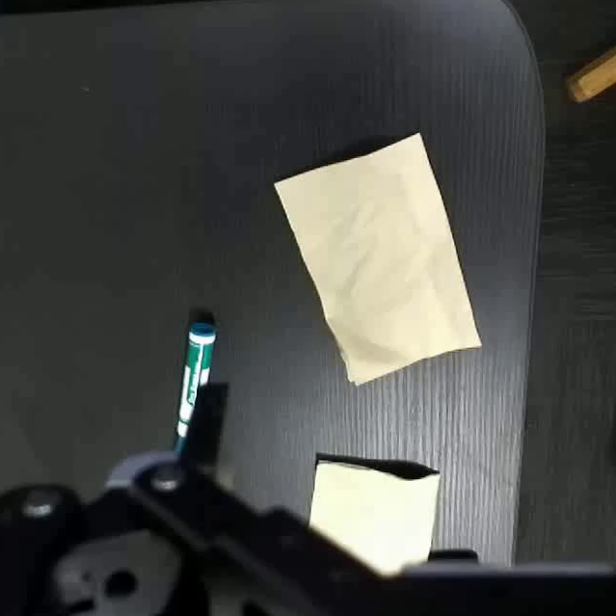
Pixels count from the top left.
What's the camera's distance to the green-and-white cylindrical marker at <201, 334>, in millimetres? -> 549 millimetres
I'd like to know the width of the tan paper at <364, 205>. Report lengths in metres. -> 0.106 metres
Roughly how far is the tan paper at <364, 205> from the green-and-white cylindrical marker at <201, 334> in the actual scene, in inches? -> 6.2 inches
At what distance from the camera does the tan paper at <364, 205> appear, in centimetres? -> 50.9 centimetres
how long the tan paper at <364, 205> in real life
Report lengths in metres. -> 0.164 metres
